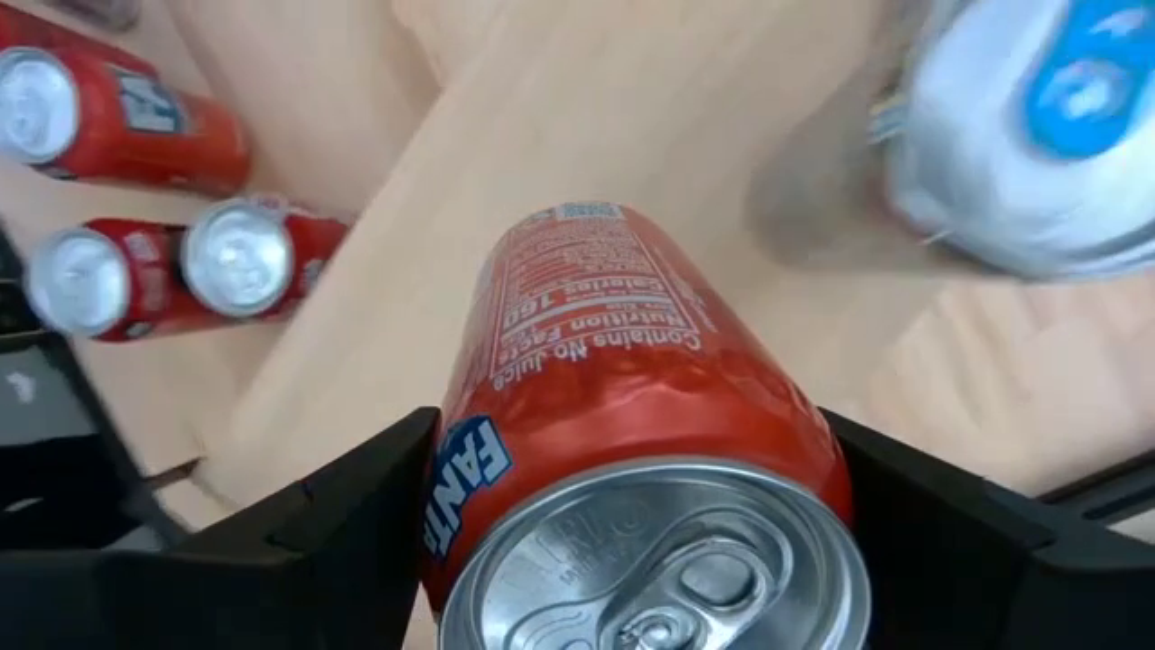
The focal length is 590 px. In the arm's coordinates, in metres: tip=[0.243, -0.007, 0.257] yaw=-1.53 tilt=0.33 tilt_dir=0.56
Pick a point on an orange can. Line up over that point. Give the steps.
Orange can: at (630, 450)
Spot straight below the gripper: (628, 428)
Offset right in the image ~ 0.003 m
Offset up in the image ~ 0.007 m (as if seen from straight overhead; perspective puts the point's pixel below the landing spot)
Image right, in the arm's axes = (cos(yaw), sin(yaw)) = (cos(-1.53), sin(-1.53)) = (0.041, -0.999)
Image up, in the arm's axes = (-sin(yaw), cos(yaw)) = (0.999, 0.041)
Move = offset right * image right + offset up * image up = 0.003 * (0.041, -0.999) + 0.007 * (0.999, 0.041) = (0.007, -0.003) m
Target = tip + move = (0.243, -0.007) + (0.007, -0.003) = (0.250, -0.010) m
Distance to move = sqrt(0.007**2 + (-0.003)**2) = 0.008 m
Lined up before the move (within 0.02 m)? 0.008 < 0.02, so yes
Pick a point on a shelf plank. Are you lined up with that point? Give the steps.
Shelf plank: at (596, 125)
Spot straight below the gripper: (628, 428)
Offset right in the image ~ -0.021 m
Offset up in the image ~ 0.087 m
Image right, in the arm's axes = (cos(yaw), sin(yaw)) = (cos(-1.53), sin(-1.53)) = (0.041, -0.999)
Image up, in the arm's axes = (-sin(yaw), cos(yaw)) = (0.999, 0.041)
Move = offset right * image right + offset up * image up = -0.021 * (0.041, -0.999) + 0.087 * (0.999, 0.041) = (0.086, 0.025) m
Target = tip + move = (0.243, -0.007) + (0.086, 0.025) = (0.329, 0.018) m
Distance to move = sqrt(0.086**2 + 0.025**2) = 0.090 m
Lined up (within 0.02 m)? 0.090 >= 0.02, so no
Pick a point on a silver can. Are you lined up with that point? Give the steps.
Silver can: at (1029, 147)
Spot straight below the gripper: (628, 428)
Offset right in the image ~ 0.058 m
Offset up in the image ~ 0.047 m
Image right, in the arm's axes = (cos(yaw), sin(yaw)) = (cos(-1.53), sin(-1.53)) = (0.041, -0.999)
Image up, in the arm's axes = (-sin(yaw), cos(yaw)) = (0.999, 0.041)
Move = offset right * image right + offset up * image up = 0.058 * (0.041, -0.999) + 0.047 * (0.999, 0.041) = (0.049, -0.056) m
Target = tip + move = (0.243, -0.007) + (0.049, -0.056) = (0.292, -0.063) m
Distance to move = sqrt(0.049**2 + (-0.056)**2) = 0.074 m
Lined up (within 0.02 m)? 0.074 >= 0.02, so no
